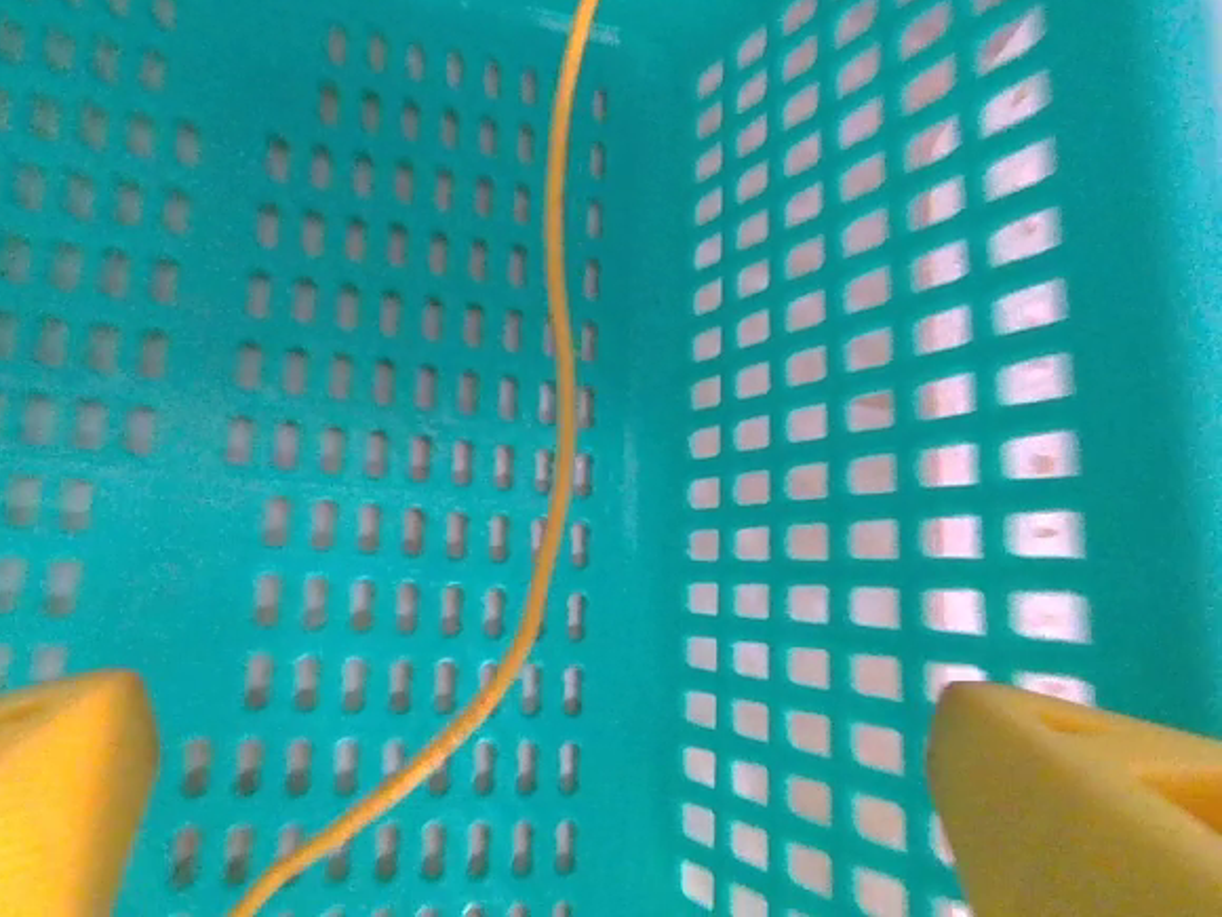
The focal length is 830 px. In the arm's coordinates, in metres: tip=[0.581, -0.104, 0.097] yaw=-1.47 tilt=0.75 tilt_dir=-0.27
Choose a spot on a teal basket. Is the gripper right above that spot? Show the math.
Teal basket: pixel (213, 359)
Spot straight below the gripper: (416, 675)
Gap right in the picture ≈ -0.042 m
Gap up in the picture ≈ 0.060 m
Picture right, in the arm's axes = (cos(yaw), sin(yaw)) = (cos(-1.47), sin(-1.47)) = (0.101, -0.995)
Picture up, in the arm's axes = (-sin(yaw), cos(yaw)) = (0.995, 0.101)
Move = gap right × picture right + gap up × picture up = -0.042 × (0.101, -0.995) + 0.060 × (0.995, 0.101) = (0.055, 0.048) m
New position = tip + move = (0.581, -0.104) + (0.055, 0.048) = (0.636, -0.056) m
Distance to move = √(0.055² + 0.048²) = 0.073 m
Lined up (within 0.02 m)? 0.073 ≥ 0.02, so no
